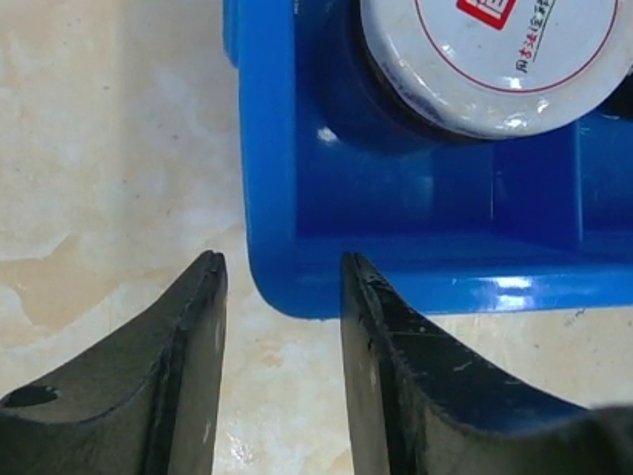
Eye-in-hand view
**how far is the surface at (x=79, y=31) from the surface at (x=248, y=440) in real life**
~156mm

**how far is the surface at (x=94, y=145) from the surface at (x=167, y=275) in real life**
~52mm

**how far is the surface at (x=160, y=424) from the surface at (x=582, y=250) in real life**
~157mm

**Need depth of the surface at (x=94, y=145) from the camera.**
~225mm

